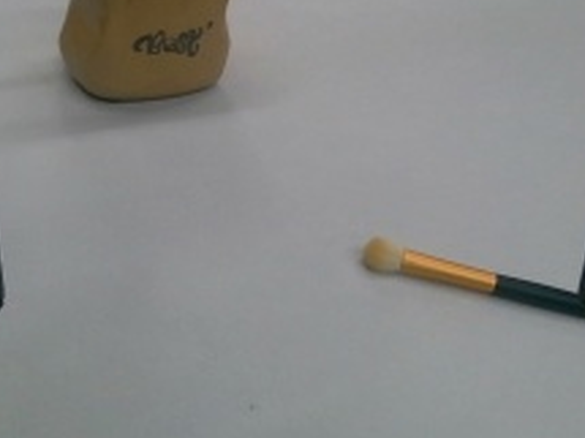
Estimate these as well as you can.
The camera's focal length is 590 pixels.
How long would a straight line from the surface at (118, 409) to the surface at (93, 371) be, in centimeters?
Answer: 1.4 cm.
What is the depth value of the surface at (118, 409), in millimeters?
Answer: 165 mm.
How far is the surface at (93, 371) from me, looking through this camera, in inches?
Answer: 6.8 in.
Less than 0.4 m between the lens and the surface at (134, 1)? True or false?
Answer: True.
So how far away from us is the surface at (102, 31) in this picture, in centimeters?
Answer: 25.0 cm.
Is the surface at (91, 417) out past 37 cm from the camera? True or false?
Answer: False.
